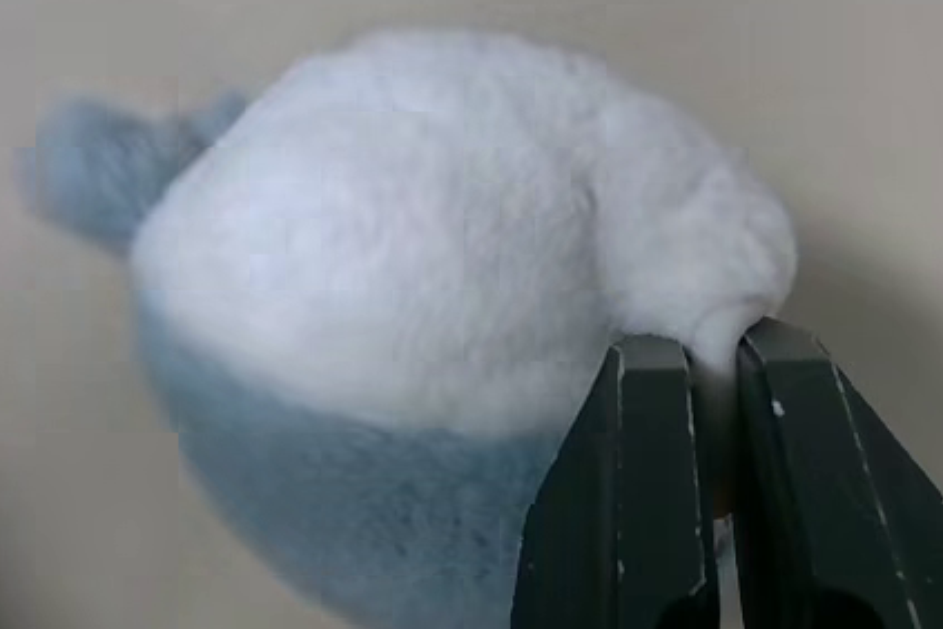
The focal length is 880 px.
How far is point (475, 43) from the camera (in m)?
0.115
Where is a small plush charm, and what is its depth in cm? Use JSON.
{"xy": [391, 255], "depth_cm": 9.3}
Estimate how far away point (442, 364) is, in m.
0.092
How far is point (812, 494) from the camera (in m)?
0.067
